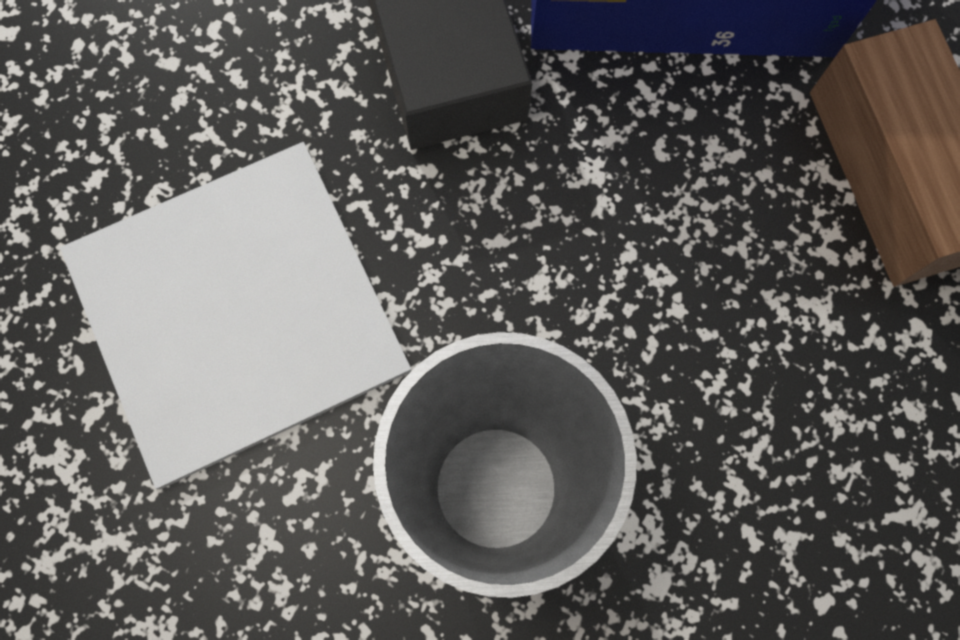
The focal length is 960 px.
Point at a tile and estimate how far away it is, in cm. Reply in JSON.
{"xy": [232, 314], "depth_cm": 36.5}
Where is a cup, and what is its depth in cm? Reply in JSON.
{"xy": [504, 464], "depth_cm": 35.3}
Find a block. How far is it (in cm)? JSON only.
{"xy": [899, 144], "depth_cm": 34.9}
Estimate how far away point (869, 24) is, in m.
0.403
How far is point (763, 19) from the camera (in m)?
0.372
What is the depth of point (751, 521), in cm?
35.3
